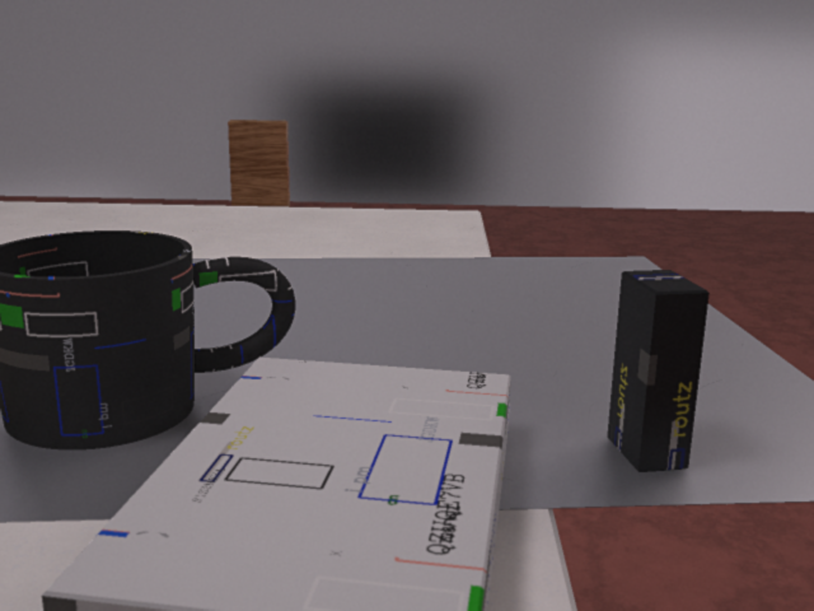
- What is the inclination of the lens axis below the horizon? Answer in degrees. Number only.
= 17
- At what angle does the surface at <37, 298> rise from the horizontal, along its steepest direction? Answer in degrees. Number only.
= 89
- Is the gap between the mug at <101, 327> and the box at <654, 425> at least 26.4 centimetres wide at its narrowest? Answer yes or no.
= no
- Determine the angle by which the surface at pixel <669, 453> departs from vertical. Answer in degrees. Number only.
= 0
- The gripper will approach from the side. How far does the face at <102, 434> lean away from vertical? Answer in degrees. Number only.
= 4
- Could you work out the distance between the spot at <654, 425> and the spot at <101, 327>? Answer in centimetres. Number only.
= 19.2
